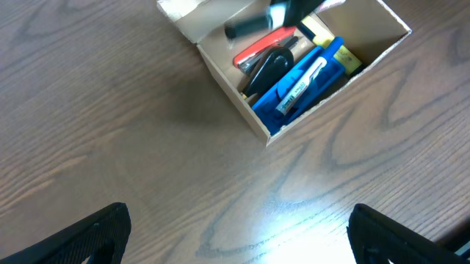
Along the tool's pointing axis, how far past the tip is the box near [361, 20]?
Options: 0.038 meters | 0.072 meters | 0.256 meters | 0.136 meters
-> 0.256 meters
What's the lateral misalignment of the box relative to the jaws?
Options: right by 0.156 meters | left by 0.156 meters
-> right by 0.156 meters
In the gripper's camera frame: up or down to point at the box?
Options: up | down
-> up
